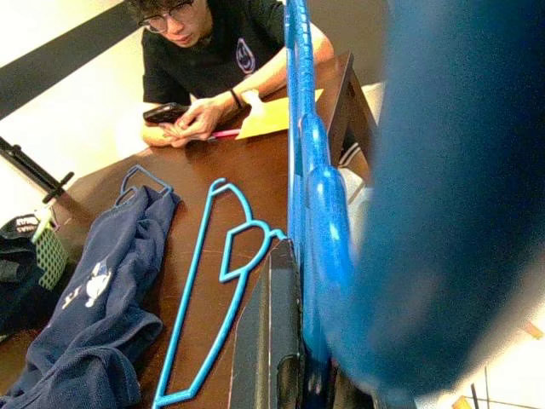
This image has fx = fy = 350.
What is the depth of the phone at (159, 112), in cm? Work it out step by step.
True size ≈ 7.8 cm
Edge pixels: (143, 112), (184, 112)
Size in the image = 184 − 143 = 41 px
Depth = focal length × true size ÷ size in the image = 350 × 7.8 ÷ 41 = 66.6 cm
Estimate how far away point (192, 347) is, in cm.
31.0
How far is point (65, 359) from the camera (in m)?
0.27
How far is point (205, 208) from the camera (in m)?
0.51
